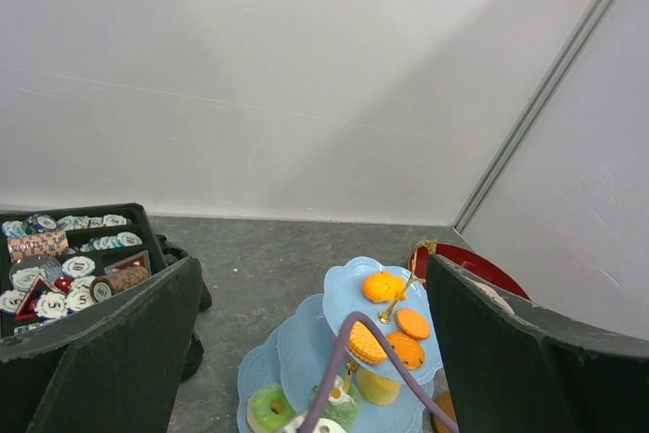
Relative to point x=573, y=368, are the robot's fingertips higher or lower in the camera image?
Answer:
In the camera image, the robot's fingertips appear higher than point x=573, y=368.
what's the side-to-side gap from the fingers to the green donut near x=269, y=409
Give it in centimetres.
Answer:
Maybe 6 centimetres left.
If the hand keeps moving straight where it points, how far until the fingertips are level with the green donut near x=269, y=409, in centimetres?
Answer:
That'd be 4 centimetres.
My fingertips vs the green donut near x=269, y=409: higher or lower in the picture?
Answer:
In the picture, the fingertips appear higher than the green donut near x=269, y=409.
